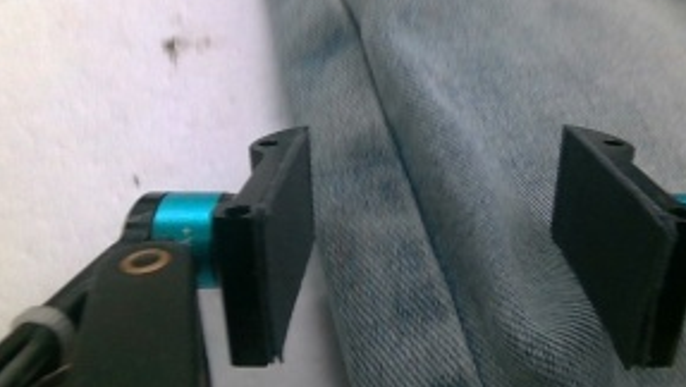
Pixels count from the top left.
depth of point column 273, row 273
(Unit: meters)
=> approximately 0.076 m
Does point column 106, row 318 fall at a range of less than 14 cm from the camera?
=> yes
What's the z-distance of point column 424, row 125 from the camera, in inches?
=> approximately 4.3 in
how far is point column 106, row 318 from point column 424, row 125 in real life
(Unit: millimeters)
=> approximately 72 mm
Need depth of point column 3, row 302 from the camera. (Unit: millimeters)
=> approximately 113 mm
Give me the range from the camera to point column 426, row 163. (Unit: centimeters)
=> approximately 10.6 cm
